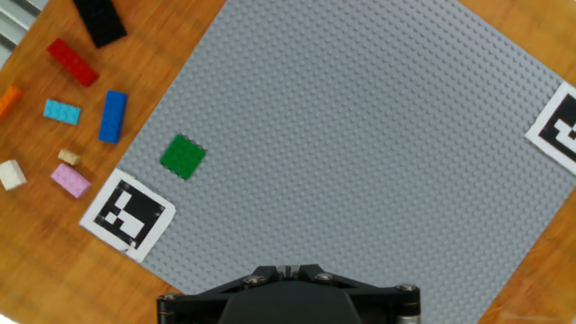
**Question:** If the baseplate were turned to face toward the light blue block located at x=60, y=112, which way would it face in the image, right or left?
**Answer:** Left.

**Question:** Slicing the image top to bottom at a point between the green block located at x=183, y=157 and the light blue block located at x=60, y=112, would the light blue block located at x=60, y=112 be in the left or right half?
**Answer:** Left.

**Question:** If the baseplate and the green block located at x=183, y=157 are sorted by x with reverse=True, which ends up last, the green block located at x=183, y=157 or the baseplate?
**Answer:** The green block.

